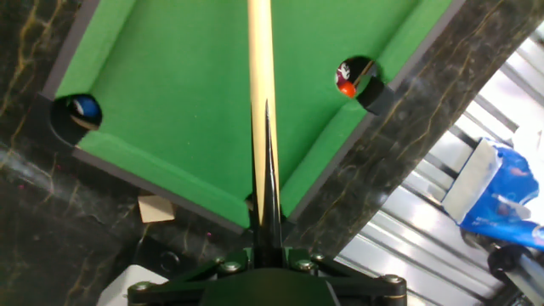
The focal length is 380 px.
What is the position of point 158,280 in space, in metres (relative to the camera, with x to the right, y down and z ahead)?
(-0.113, 0.128, 0.375)

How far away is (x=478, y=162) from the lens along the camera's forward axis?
416mm

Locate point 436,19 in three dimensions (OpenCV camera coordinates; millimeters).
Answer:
(121, -97, 289)

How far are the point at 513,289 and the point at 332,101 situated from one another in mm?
397

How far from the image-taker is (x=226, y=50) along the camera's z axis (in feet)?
0.978

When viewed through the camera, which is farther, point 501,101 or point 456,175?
point 456,175

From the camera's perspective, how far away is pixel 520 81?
39.9 cm

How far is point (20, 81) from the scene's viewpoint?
33.7cm

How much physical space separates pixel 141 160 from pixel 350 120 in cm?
17.3

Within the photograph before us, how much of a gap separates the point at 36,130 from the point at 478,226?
436 mm

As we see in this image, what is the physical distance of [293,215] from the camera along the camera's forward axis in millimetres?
347

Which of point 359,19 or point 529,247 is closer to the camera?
point 359,19

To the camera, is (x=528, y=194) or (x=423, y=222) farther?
(x=423, y=222)

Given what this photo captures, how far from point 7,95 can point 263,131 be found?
11.49 inches

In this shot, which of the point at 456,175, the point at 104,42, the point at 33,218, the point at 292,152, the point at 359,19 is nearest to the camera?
the point at 104,42

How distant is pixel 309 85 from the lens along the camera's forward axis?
0.318 meters

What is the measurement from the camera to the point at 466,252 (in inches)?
19.30

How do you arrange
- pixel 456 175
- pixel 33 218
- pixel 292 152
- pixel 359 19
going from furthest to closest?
pixel 456 175
pixel 33 218
pixel 292 152
pixel 359 19

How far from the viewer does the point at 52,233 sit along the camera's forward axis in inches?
15.83

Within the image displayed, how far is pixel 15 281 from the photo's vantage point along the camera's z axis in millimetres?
423

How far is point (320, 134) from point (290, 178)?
47 mm

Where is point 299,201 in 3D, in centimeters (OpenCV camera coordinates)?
(2.2, 4.6, 34.1)

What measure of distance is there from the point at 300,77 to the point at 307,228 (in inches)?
7.75
